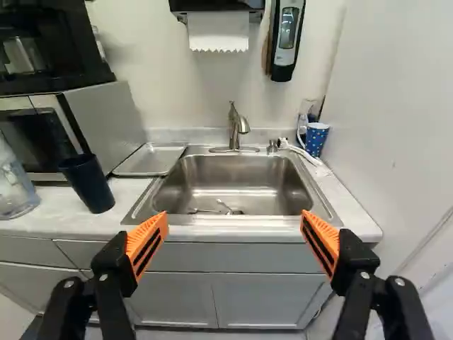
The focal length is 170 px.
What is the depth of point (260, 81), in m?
0.80
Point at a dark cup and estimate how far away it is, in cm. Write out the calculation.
Location: (88, 185)
Opposite edges: (74, 156), (102, 212)
Apparent size = sqrt((102 - 74)^2 + (212 - 156)^2) = 63 px
Physical size ≈ 17.7 cm
Depth = focal length * physical size / apparent size = 170 * 17.7 / 63 = 47.8 cm
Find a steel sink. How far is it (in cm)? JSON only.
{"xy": [241, 188], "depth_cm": 90.2}
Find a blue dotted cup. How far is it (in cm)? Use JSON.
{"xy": [317, 139], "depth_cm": 74.3}
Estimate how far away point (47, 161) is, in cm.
56.5
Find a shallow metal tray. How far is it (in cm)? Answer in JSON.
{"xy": [149, 159], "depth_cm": 79.6}
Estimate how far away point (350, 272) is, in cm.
10.9
